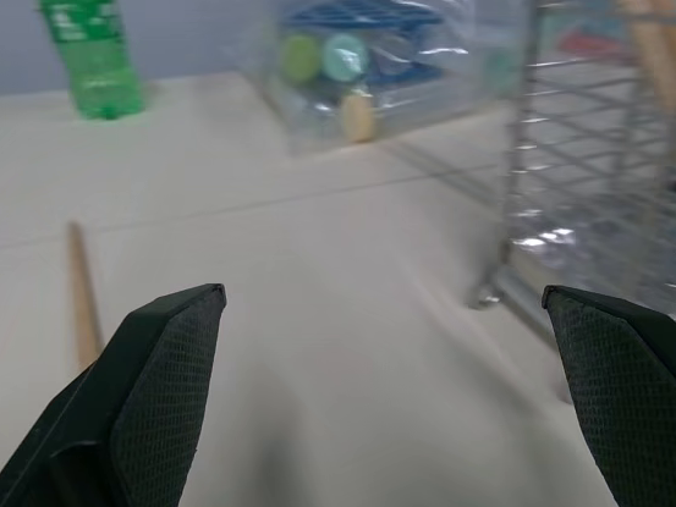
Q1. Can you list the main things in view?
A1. I can see a green bottle, a clear package with colourful things in it, a metal wire rack, a thin wooden stick and two dark gripper fingers on a pale surface.

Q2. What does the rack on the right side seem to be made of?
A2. It seems to be made of shiny metal wire.

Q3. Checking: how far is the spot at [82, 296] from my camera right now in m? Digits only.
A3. 0.219

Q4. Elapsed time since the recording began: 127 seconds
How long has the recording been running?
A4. It has been running for 127 seconds.

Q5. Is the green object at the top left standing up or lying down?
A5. It is standing upright.

